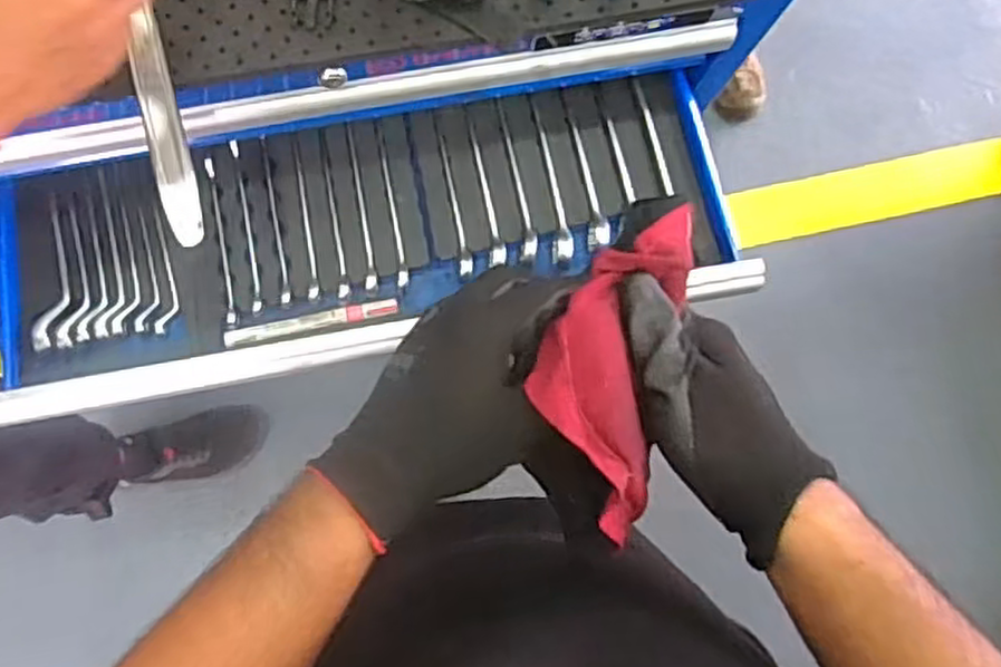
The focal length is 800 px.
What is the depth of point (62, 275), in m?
0.651
